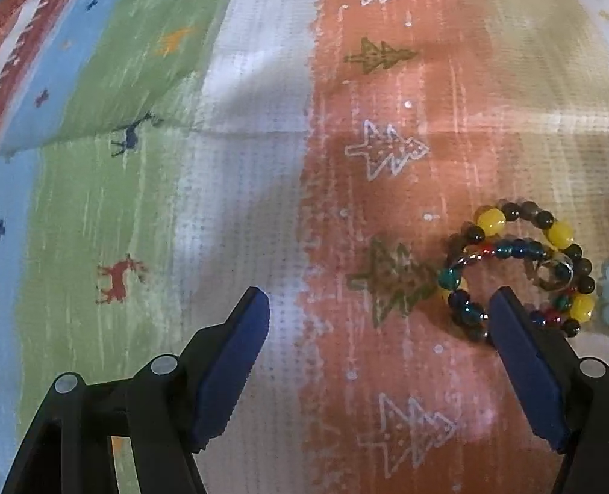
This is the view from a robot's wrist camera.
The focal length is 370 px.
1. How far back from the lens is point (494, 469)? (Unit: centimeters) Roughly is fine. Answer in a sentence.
The z-distance from the camera to point (494, 469) is 13 centimetres.
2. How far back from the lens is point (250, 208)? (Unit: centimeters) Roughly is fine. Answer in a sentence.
The z-distance from the camera to point (250, 208) is 17 centimetres.
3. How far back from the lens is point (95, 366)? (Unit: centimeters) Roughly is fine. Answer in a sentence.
The z-distance from the camera to point (95, 366) is 16 centimetres.
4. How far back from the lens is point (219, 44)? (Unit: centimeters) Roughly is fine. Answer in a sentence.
The z-distance from the camera to point (219, 44) is 21 centimetres.
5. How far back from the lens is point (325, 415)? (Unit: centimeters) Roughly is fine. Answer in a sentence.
The z-distance from the camera to point (325, 415) is 14 centimetres.
